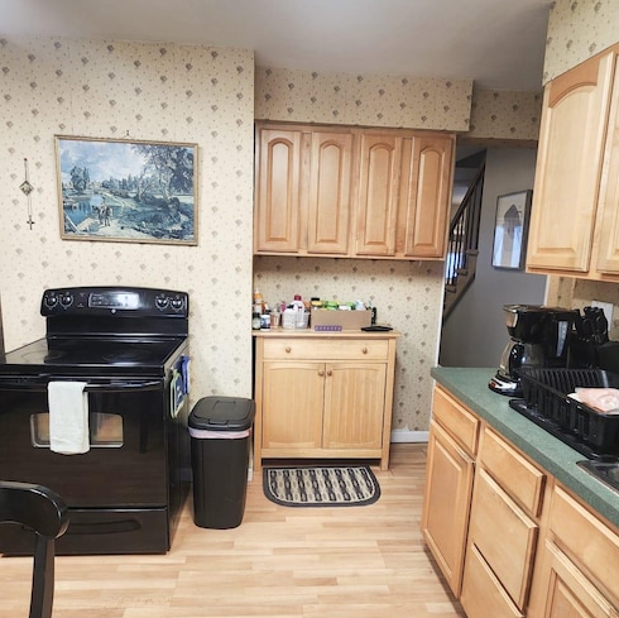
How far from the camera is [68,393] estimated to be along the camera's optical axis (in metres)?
1.72

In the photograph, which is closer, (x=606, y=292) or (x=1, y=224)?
(x=606, y=292)

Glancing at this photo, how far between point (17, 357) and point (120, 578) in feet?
3.55

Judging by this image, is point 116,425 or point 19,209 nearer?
point 116,425

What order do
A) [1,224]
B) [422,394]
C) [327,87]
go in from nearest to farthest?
[1,224] < [327,87] < [422,394]

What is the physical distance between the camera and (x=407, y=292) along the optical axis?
10.5 feet

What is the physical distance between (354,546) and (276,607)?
0.53 m

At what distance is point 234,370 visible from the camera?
265cm

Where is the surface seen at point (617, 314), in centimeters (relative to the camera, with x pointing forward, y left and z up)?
(180, -122, -2)

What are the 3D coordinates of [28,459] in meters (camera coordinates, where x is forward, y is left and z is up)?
(1.79, 1.23, -0.66)

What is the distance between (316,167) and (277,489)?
2001 mm

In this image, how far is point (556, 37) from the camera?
1936 mm

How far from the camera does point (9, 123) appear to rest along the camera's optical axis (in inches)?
90.8

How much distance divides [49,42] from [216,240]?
136 cm

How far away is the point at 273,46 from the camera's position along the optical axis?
7.93ft

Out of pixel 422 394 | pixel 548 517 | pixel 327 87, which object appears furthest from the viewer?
pixel 422 394

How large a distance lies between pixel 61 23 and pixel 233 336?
1.85 m

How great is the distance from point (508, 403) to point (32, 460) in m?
1.94

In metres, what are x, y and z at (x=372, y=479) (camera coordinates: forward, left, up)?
(2.75, -0.39, -1.09)

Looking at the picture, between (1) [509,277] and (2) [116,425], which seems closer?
(2) [116,425]

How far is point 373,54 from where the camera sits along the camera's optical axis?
2.52m

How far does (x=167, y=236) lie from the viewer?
250 centimetres

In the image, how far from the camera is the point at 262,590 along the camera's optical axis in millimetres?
1771
